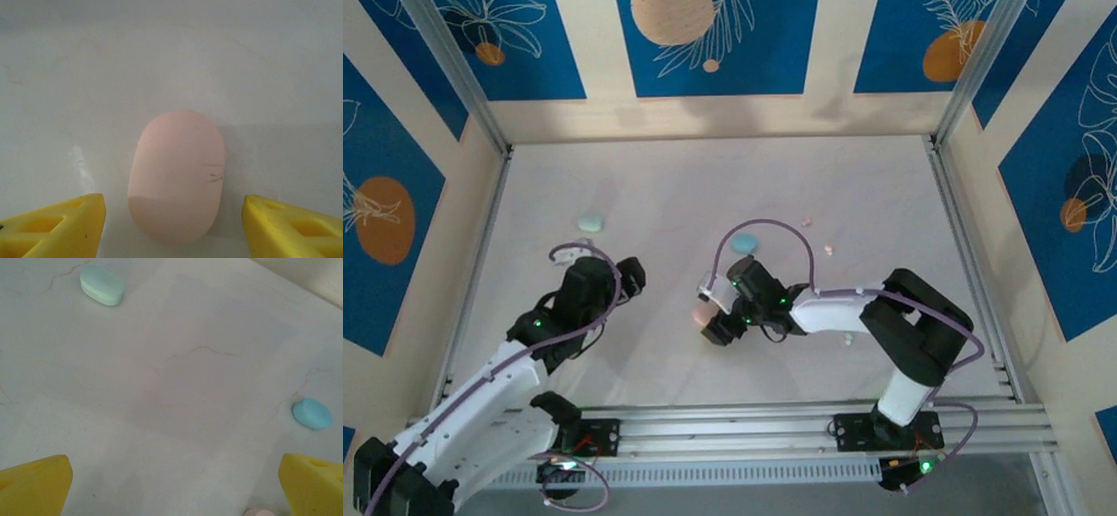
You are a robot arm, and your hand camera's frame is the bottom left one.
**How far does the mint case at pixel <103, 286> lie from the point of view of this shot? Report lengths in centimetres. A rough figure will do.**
27

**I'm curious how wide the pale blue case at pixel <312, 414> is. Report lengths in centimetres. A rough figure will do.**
6

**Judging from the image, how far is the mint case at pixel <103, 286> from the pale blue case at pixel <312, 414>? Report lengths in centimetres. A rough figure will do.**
35

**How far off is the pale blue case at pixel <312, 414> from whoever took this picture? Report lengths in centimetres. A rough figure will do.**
32

